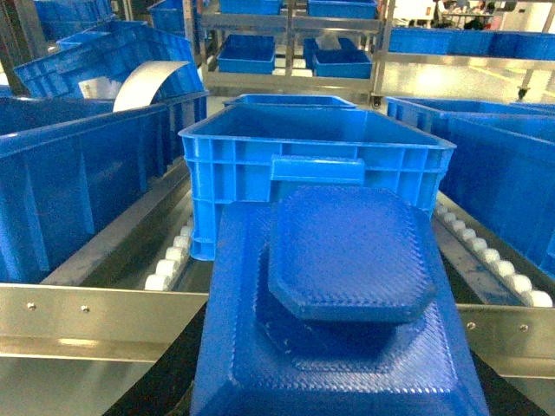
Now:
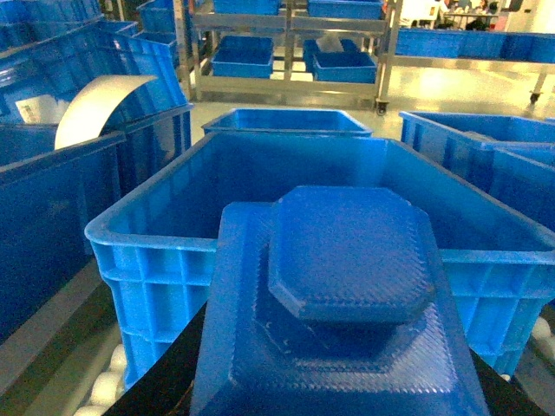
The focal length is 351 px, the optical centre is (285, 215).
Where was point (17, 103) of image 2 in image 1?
[80, 83]
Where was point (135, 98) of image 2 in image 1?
[170, 80]
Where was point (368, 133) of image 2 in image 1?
[353, 106]
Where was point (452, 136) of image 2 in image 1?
[422, 111]
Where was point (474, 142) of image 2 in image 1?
[436, 113]
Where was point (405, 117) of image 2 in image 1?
[389, 101]
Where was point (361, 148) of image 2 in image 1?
[348, 117]
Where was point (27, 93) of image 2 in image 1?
[88, 75]
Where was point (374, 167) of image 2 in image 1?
[357, 132]
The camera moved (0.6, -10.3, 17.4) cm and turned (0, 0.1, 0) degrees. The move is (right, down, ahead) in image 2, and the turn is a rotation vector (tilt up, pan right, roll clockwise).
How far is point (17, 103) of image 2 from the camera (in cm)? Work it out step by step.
In image 1: (80, 83)
Lens distortion: small
With the camera's turn undone = (80, 83) rotated by (0, -0.1, 0) degrees = (79, 83)
Parallax in x = 79 - 17 = 62 px
Pixels from centre = 79 - 285 = -206 px
Depth = (focal length * move right - pixels from centre * move ahead) / parallax = (351 * 0.6 - (-206) * 17.4) / 62 = (210.6 - (-3584.4)) / 62 = 3795 / 62 = 61.2 cm
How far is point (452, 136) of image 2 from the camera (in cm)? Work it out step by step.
In image 1: (422, 111)
Lens distortion: small
With the camera's turn undone = (422, 111) rotated by (0, -0.1, 0) degrees = (421, 111)
Parallax in x = 421 - 452 = -31 px
Pixels from centre = 421 - 285 = 136 px
Depth = (focal length * move right - pixels from centre * move ahead) / parallax = (351 * 0.6 - 136 * 17.4) / (-31) = (210.6 - 2366.4) / (-31) = -2155.8 / (-31) = 69.5 cm
